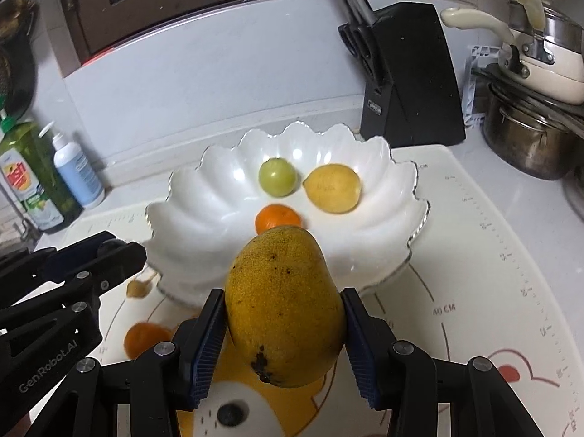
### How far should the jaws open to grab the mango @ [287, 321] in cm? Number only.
4.6

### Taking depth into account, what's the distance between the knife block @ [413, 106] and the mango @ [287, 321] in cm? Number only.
36.9

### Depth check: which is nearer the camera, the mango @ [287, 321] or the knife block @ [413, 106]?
mango

